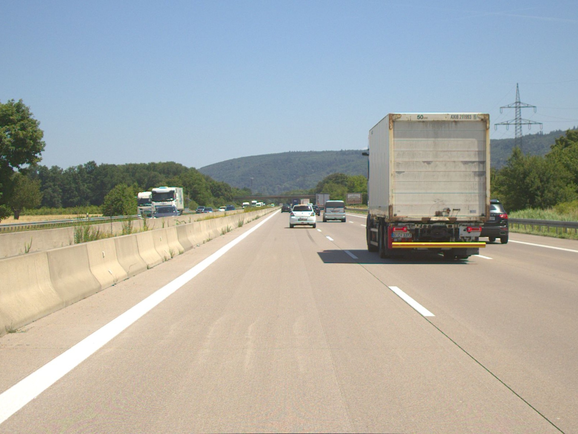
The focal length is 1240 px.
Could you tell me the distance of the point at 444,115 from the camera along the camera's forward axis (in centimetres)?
3002

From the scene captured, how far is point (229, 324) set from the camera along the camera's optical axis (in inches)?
613

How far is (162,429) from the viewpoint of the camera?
836 cm

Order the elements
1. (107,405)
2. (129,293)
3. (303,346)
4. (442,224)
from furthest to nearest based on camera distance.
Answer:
(442,224) > (129,293) > (303,346) > (107,405)

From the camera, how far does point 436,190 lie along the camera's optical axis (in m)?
30.1

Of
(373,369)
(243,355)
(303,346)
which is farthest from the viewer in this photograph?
(303,346)

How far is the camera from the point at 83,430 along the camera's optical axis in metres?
8.31

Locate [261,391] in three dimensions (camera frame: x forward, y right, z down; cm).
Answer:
(1013, -22, 142)

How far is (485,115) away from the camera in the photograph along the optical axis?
98.3 ft

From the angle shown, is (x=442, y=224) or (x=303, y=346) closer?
(x=303, y=346)

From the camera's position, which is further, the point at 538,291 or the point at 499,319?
the point at 538,291

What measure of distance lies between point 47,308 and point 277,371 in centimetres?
597

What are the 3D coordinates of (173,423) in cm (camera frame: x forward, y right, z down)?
(863, -81, 143)

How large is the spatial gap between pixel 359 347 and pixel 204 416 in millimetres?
4436

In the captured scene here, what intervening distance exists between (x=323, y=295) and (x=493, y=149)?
438 inches

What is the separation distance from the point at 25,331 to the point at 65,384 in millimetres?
4374

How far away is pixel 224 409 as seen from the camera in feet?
30.3

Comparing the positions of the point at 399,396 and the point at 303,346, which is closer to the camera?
the point at 399,396

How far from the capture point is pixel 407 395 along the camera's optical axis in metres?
9.97

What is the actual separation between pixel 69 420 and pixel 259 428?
1373 millimetres

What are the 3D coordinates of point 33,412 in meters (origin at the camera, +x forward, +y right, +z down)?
(9.11, -1.87, 1.42)

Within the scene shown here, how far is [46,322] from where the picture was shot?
15.8 meters

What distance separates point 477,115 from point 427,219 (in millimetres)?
2791
